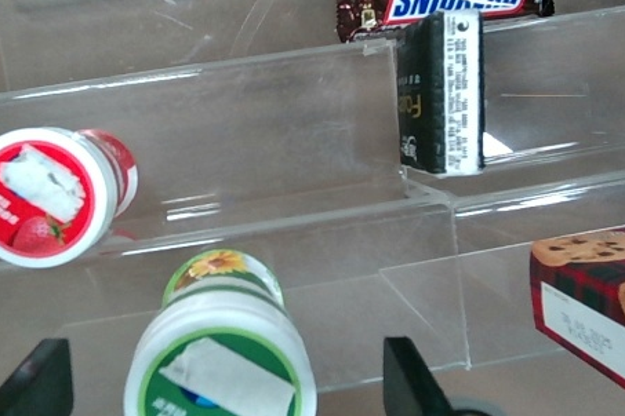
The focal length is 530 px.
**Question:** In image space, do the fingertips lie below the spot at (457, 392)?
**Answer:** No.

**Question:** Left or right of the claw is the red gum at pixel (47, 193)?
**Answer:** Left, no doubt.

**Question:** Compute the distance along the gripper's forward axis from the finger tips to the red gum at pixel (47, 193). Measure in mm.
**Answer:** 51 mm from the fingertips.

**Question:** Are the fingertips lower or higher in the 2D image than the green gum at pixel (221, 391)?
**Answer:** In the 2D image, the fingertips appear higher than the green gum at pixel (221, 391).

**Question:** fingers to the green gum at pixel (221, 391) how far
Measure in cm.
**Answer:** I estimate 1.4 cm.

